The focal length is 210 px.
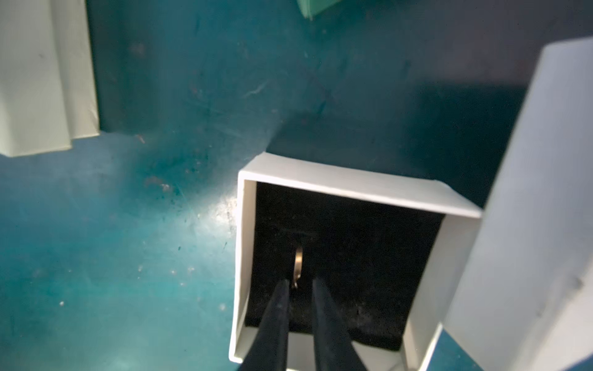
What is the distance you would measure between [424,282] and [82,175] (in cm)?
19.0

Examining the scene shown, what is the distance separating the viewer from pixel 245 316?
111 mm

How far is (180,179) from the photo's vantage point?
111mm

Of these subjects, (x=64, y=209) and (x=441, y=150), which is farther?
(x=64, y=209)

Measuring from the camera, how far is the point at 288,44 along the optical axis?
0.295 feet

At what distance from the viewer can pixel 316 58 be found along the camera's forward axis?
91 millimetres

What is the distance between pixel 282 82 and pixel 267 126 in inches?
0.78

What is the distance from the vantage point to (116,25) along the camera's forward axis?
9.4 centimetres

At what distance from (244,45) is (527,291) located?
0.125 meters

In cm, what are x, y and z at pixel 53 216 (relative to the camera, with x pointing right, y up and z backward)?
(-14.4, -2.0, -12.3)

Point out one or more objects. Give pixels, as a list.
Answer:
- rings (299, 261)
- lift-off lid box (352, 186)

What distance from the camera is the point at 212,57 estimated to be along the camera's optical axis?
0.094m

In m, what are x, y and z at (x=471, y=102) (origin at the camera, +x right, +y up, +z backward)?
(0.076, 0.031, -0.090)

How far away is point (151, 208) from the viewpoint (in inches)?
4.60

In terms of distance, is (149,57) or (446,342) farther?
(446,342)

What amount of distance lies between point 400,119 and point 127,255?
0.168m

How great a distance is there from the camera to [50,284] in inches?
5.42

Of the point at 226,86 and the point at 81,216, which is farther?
the point at 81,216
